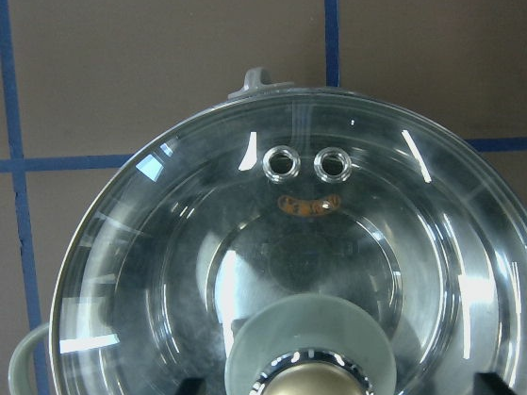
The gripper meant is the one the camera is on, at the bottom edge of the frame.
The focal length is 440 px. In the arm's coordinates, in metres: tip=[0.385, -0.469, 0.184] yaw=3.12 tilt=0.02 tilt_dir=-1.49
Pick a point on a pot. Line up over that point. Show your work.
Pot: at (311, 251)
Spot straight below the gripper: (336, 383)
Offset right in the picture ≈ -0.008 m
Offset up in the picture ≈ 0.034 m
Picture right, in the arm's axes = (cos(yaw), sin(yaw)) = (cos(3.12), sin(3.12)) = (-1.000, 0.022)
Picture up, in the arm's axes = (-sin(yaw), cos(yaw)) = (-0.022, -1.000)
Move = offset right × picture right + offset up × picture up = -0.008 × (-1.000, 0.022) + 0.034 × (-0.022, -1.000) = (0.007, -0.034) m
Target = tip + move = (0.385, -0.469) + (0.007, -0.034) = (0.392, -0.503) m
Length of the move = √(0.007² + (-0.034)²) = 0.035 m
Lined up before the move (within 0.02 m)? 0.035 ≥ 0.02, so no
